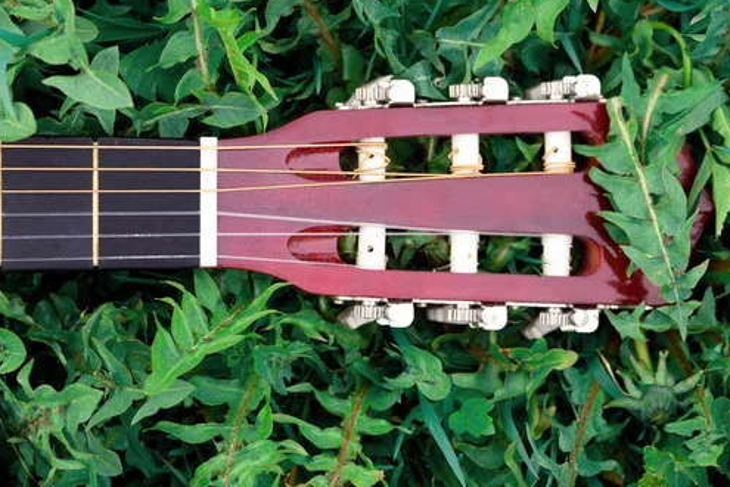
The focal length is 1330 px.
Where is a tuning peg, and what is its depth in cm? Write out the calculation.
Location: (562, 322)
Opposite edges: (521, 331), (599, 316)
Size in pixels = √((599 - 521)² + (331 - 316)²) = 79 px
Actual size ≈ 3.0 cm
Distance = focal length × actual size / size in pixels = 1330 × 3.0 / 79 = 50.5 cm
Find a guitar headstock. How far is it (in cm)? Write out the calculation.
Location: (456, 204)
Opposite edges: (221, 195), (704, 222)
Size in pixels = √((704 - 221)² + (222 - 195)²) = 484 px
Actual size ≈ 17.9 cm
Distance = focal length × actual size / size in pixels = 1330 × 17.9 / 484 = 49.2 cm
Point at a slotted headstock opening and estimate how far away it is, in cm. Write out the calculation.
Location: (443, 245)
Opposite edges: (336, 245), (584, 257)
Size in pixels = √((584 - 336)² + (257 - 245)²) = 248 px
Actual size ≈ 9.9 cm
Distance = focal length × actual size / size in pixels = 1330 × 9.9 / 248 = 53.1 cm
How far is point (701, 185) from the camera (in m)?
0.52
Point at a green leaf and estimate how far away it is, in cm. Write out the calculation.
Location: (201, 344)
Opposite edges: (146, 380), (282, 285)
Size in pixels = √((282 - 146)² + (380 - 285)²) = 166 px
Actual size ≈ 5.8 cm
Distance = focal length × actual size / size in pixels = 1330 × 5.8 / 166 = 46.5 cm
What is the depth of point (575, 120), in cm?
49.2
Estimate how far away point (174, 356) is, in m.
0.47
